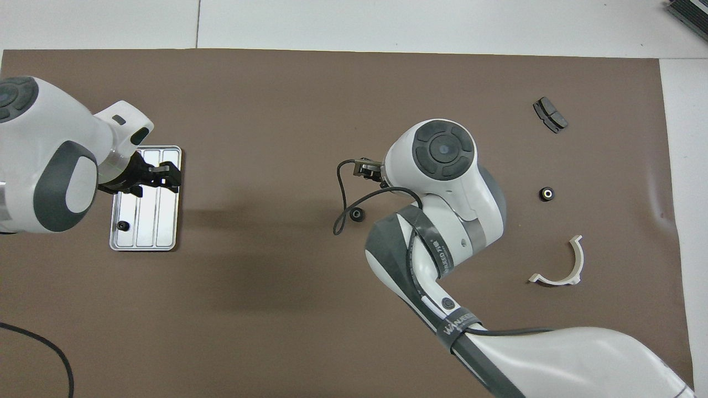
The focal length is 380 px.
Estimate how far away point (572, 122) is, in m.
0.905
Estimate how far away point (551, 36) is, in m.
0.944
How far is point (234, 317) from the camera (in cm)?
84.6
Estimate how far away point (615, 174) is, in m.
0.892
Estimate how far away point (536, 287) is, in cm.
85.7
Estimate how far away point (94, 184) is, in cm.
49.1
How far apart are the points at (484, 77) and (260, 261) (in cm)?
69.2
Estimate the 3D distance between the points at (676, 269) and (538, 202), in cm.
33.8
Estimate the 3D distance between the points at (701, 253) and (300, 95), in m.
0.998
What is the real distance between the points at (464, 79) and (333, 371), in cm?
74.5
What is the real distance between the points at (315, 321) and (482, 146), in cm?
56.1
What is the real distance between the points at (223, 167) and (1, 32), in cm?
66.6
